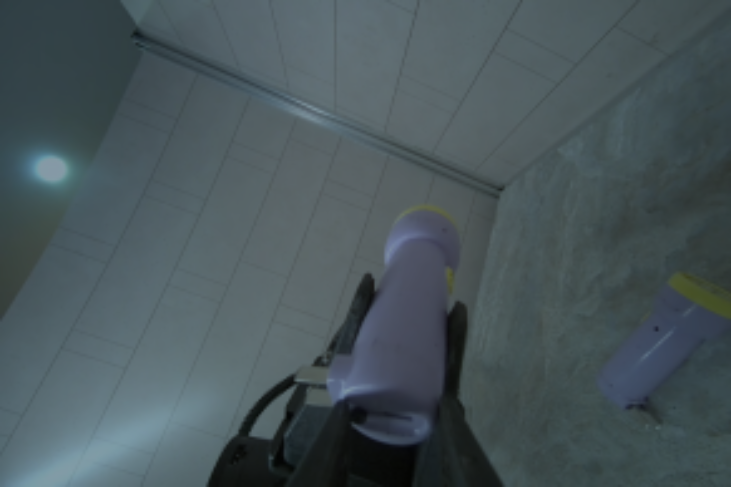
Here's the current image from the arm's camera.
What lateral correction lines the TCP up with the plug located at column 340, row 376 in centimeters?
2.0 cm to the left
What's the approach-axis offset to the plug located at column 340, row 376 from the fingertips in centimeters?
1.2 cm
